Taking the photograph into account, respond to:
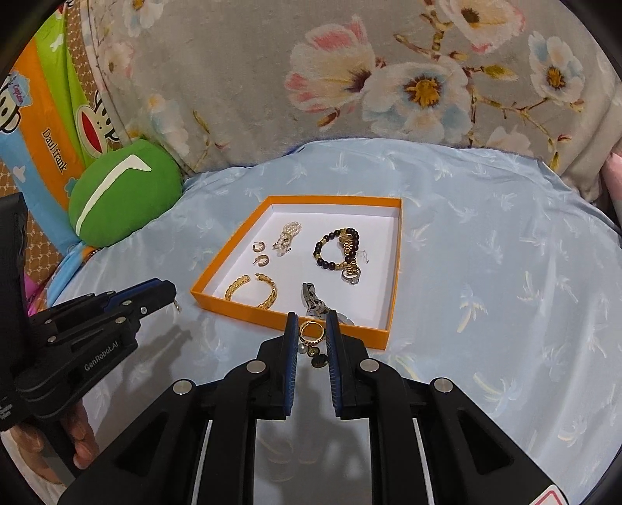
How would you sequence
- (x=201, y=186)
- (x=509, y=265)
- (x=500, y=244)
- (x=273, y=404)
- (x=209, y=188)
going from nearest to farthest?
(x=273, y=404)
(x=509, y=265)
(x=500, y=244)
(x=209, y=188)
(x=201, y=186)

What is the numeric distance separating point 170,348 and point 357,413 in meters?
0.24

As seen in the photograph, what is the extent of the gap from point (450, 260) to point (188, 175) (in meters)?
0.65

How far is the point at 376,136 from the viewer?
0.44 metres

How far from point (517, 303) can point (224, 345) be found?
0.31 meters

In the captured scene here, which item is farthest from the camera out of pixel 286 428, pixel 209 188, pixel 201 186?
pixel 201 186

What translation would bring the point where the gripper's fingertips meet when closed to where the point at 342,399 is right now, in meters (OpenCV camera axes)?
(0.008, 0.007, -0.063)

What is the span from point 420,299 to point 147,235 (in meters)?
0.52

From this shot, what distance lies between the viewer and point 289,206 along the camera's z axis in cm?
37.7

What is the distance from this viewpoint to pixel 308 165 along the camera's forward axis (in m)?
0.44

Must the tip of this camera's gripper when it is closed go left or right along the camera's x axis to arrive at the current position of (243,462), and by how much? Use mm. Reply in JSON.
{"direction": "left", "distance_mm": 17}

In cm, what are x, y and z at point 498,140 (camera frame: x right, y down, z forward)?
(39.0, -25.4, 34.3)

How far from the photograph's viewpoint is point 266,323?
223mm

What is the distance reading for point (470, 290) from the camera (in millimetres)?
216

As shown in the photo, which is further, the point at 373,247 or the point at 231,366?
the point at 373,247

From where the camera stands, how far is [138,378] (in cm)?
19.2

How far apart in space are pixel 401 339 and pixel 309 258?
0.15 meters

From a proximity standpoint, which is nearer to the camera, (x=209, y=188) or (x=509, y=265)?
(x=509, y=265)

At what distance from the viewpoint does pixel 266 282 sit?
27.8cm

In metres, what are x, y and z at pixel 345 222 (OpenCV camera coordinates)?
(0.047, -0.056, 0.338)

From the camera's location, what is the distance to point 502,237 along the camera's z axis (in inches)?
9.87

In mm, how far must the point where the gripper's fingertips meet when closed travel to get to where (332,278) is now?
141

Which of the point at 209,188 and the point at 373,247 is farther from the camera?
the point at 209,188

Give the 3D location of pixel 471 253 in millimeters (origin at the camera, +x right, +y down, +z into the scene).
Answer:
(196, -9, 250)

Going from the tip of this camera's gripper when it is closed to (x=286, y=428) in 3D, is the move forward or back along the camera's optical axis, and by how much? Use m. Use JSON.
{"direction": "forward", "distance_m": 0.024}

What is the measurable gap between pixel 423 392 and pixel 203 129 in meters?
0.61

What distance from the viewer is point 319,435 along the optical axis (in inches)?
5.74
